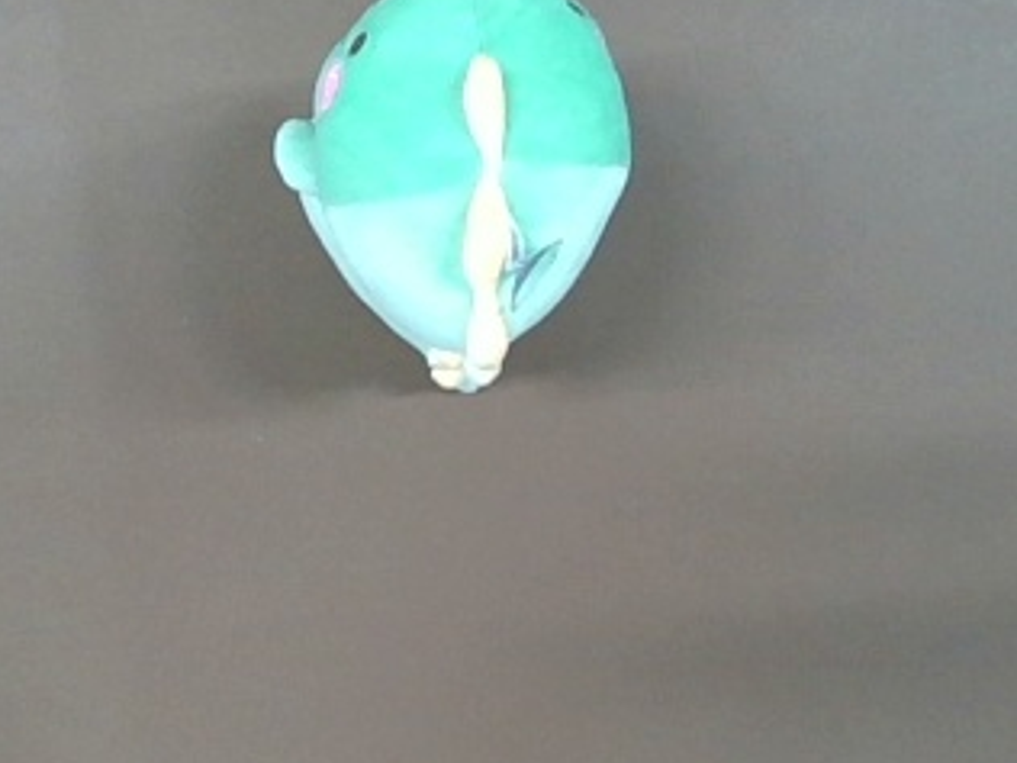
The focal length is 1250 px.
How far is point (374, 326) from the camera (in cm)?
56.3
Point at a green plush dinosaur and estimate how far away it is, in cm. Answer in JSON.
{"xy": [458, 156], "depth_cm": 37.1}
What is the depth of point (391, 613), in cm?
59.0
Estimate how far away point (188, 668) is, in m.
0.598
